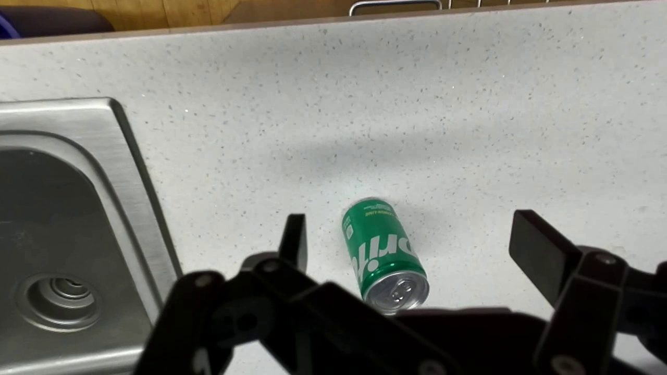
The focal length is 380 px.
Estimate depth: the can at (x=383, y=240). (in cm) 32.4 centimetres.
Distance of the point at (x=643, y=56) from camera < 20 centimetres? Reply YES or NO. NO.
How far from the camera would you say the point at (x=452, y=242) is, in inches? 17.0 inches.
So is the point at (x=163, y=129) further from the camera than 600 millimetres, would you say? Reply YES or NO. NO.
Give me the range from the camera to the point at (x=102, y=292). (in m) 0.550 metres.
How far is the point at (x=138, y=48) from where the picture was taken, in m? 0.286 metres.
